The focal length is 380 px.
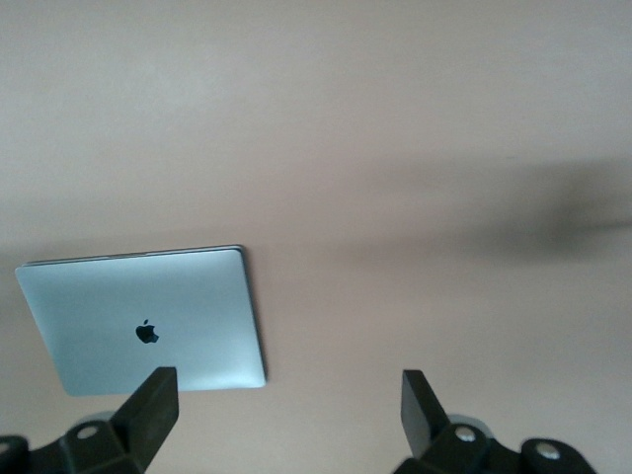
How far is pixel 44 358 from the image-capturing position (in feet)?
1.826

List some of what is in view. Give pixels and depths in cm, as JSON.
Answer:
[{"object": "laptop", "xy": [149, 316], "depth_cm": 51.6}]

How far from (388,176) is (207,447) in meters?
0.495

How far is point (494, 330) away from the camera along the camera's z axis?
506 millimetres

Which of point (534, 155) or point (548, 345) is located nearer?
point (534, 155)

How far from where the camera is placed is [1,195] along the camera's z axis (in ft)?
1.587

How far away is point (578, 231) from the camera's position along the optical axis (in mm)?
461

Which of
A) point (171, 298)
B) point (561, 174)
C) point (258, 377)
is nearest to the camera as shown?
point (561, 174)

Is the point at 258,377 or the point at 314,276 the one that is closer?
the point at 314,276

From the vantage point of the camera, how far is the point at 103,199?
47.9 centimetres

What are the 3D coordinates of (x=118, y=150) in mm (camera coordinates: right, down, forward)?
(-242, -106, 458)

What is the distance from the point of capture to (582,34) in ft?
1.305

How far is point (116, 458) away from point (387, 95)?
0.415 m

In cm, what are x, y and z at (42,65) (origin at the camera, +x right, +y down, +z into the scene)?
(-31.5, -19.8, 43.3)

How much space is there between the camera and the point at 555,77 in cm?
41.1

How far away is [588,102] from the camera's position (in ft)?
1.367

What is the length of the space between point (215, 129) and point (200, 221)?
0.378 ft

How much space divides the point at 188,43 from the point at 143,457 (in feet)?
1.386
